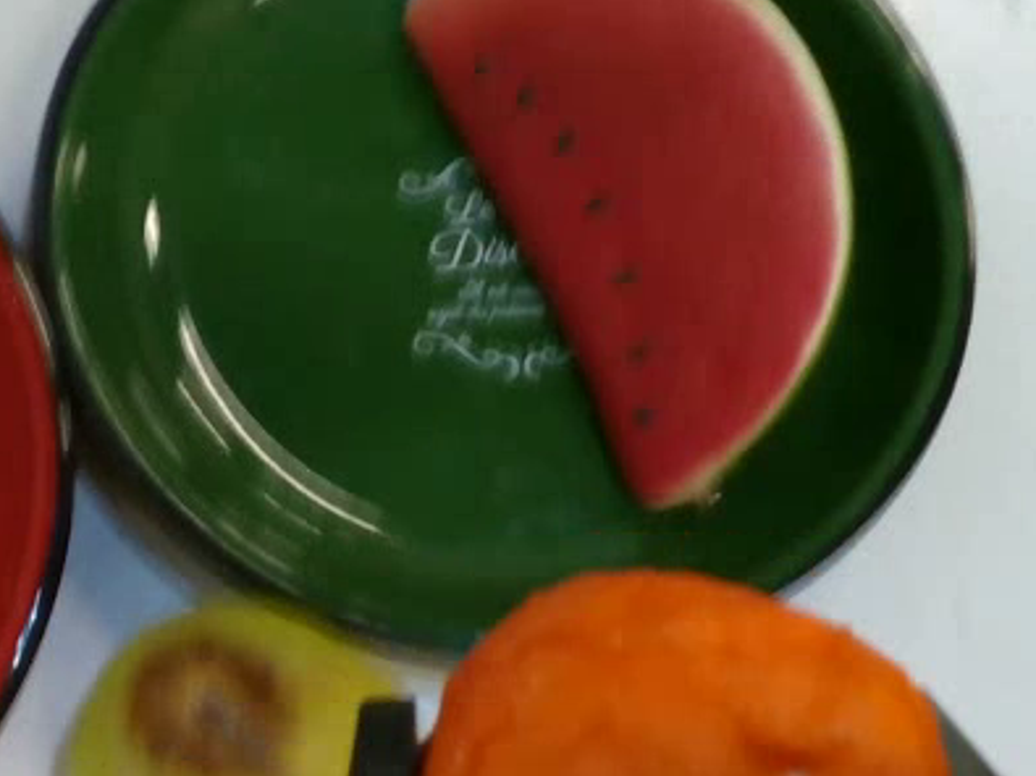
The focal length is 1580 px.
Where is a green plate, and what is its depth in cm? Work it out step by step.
Location: (316, 360)
Opposite edges: (40, 255), (971, 255)
Apparent size = 971 − 40 = 931 px
Actual size ≈ 22.0 cm
Depth = focal length × actual size / apparent size = 1580 × 22.0 / 931 = 37.3 cm
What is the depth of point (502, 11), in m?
0.397
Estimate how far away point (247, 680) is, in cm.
29.8
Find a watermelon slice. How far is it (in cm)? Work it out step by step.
Location: (643, 114)
Opposite edges: (524, 253), (832, 102)
Apparent size = √((832 − 524)² + (253 − 102)²) = 343 px
Actual size ≈ 8.0 cm
Depth = focal length × actual size / apparent size = 1580 × 8.0 / 343 = 36.9 cm
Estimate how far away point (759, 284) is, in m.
0.364
